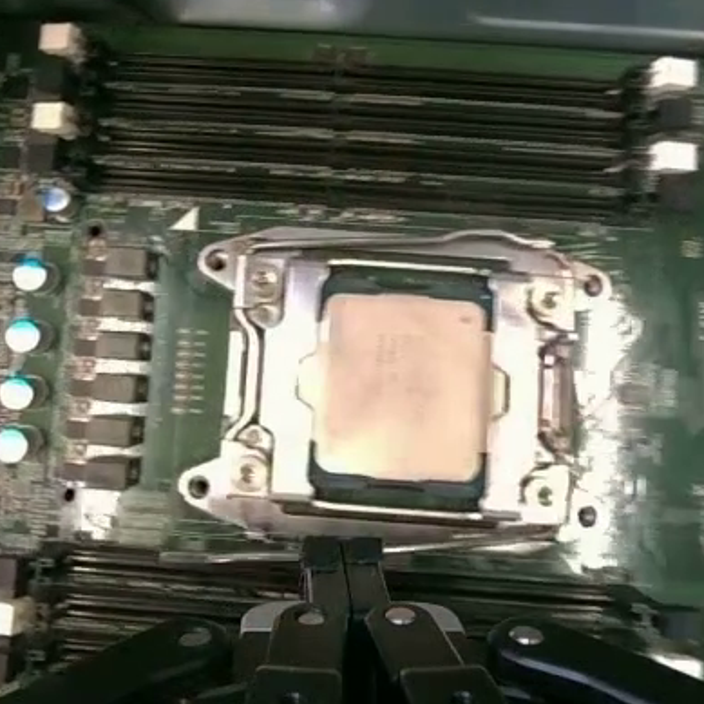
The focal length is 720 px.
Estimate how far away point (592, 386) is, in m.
0.176
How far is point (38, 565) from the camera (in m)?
0.161
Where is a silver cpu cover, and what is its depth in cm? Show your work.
Location: (413, 384)
Edges: (227, 375), (572, 394)
Apparent span = sqrt((572 - 227)^2 + (394 - 375)^2) = 346 px
Real span ≈ 8.3 cm
Depth = focal length * real span / apparent span = 720 * 8.3 / 346 = 17.3 cm
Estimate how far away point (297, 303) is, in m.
0.174
